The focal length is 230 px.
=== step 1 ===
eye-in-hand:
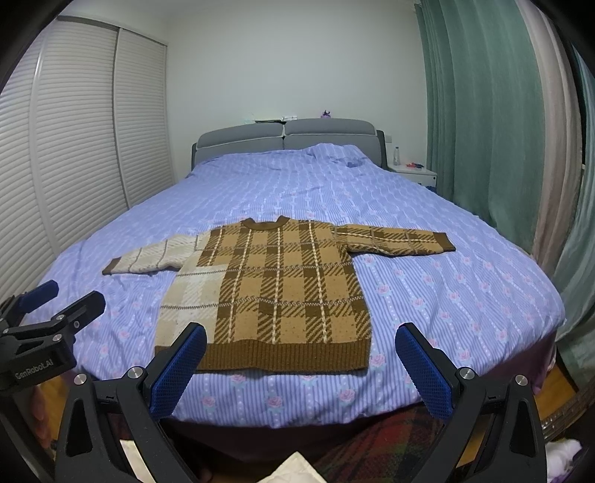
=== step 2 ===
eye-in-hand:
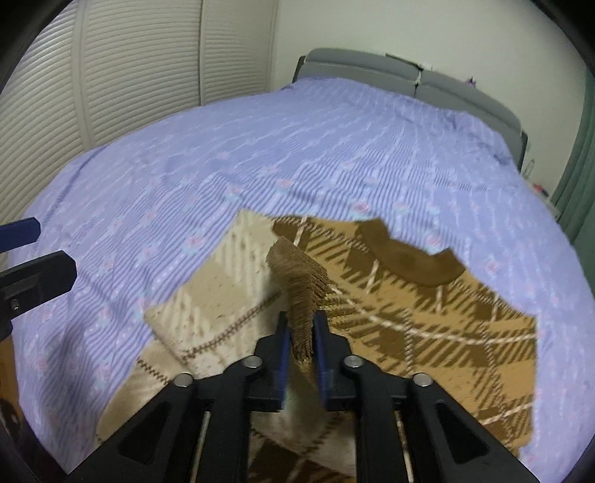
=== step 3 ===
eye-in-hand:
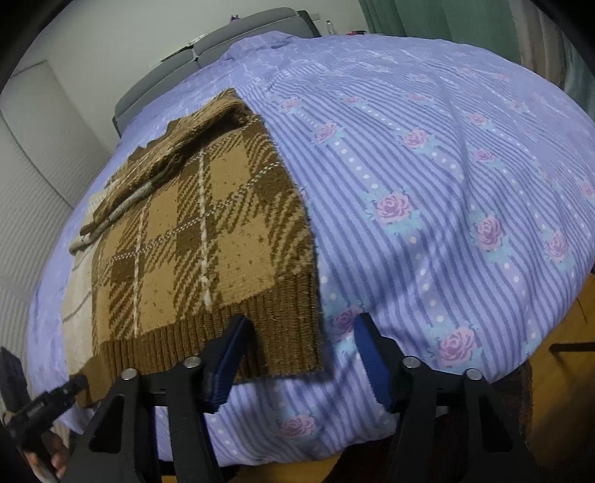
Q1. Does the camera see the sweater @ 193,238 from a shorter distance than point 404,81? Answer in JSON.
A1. {"value": true}

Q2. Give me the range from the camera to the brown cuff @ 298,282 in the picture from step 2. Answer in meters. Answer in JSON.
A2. {"value_m": 0.12}

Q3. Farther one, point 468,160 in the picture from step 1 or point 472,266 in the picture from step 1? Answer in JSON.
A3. {"value": "point 468,160 in the picture from step 1"}

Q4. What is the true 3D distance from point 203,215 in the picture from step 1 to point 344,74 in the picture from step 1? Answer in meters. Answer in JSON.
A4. {"value_m": 2.14}

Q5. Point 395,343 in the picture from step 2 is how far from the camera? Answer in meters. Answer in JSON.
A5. {"value_m": 0.16}

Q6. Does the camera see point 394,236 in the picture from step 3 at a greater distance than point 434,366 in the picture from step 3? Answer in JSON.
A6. {"value": true}

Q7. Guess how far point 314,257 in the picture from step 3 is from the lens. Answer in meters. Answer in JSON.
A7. {"value_m": 0.11}

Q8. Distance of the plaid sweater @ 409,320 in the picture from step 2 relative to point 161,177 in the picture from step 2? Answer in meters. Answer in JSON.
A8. {"value_m": 0.39}

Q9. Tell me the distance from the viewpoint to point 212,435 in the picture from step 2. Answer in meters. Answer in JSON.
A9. {"value_m": 0.04}

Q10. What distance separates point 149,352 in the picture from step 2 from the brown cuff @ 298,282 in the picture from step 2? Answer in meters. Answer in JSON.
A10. {"value_m": 0.13}

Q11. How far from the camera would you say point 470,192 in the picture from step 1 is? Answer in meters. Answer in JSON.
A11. {"value_m": 1.43}

